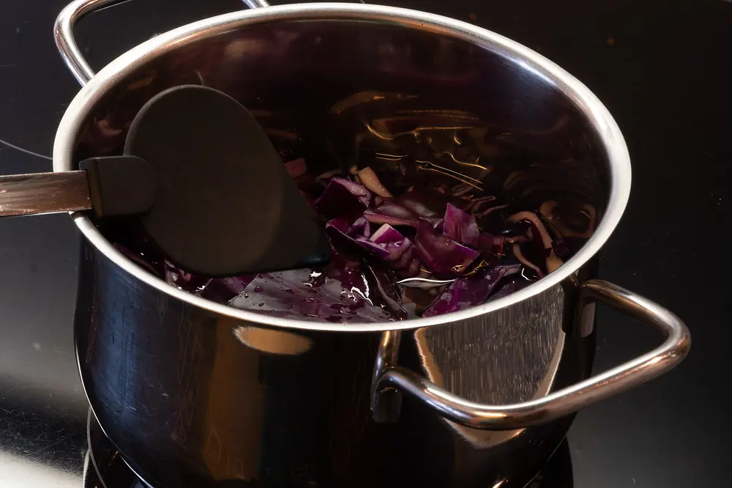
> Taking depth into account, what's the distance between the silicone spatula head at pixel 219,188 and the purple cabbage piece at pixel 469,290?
Roughly 0.097 meters in a straight line.
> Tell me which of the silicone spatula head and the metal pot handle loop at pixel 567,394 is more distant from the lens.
Probably the silicone spatula head.
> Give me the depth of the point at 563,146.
I'd say 0.445 meters.
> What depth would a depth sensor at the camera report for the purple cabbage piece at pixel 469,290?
Roughly 0.441 meters from the viewpoint.
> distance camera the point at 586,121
It's 0.419 meters away.
